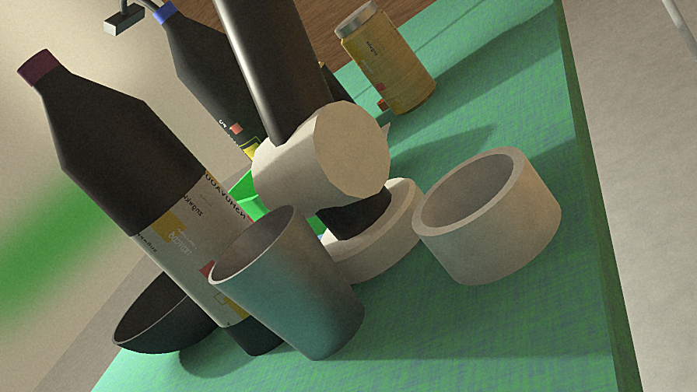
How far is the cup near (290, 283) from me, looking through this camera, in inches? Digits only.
18
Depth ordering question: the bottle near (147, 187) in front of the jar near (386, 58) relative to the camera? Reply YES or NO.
YES.
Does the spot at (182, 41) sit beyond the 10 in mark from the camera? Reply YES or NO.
YES.
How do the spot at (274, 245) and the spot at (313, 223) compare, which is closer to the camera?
spot at (274, 245)
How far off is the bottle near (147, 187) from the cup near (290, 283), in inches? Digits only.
6
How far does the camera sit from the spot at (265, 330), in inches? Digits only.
21
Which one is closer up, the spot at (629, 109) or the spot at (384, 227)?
spot at (384, 227)
